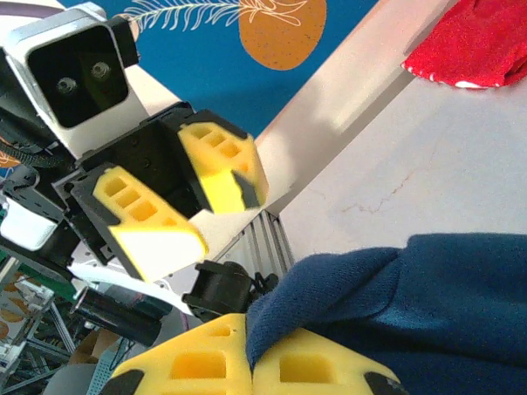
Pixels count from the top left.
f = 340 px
Relative to the gripper, how far over to the left or right is the cloth at (435, 309)? Use a full sentence. In the left-right direction, the cloth at (435, 309) is displaced from the claw by 5.1 cm right.
Compute the up-down displacement of the cloth at (435, 309) from the gripper's pointing axis in the gripper's frame. Use a full sentence. Viewed through the wrist-mounted camera, the cloth at (435, 309) is displaced vertically from the gripper's boresight by 0.4 cm up.
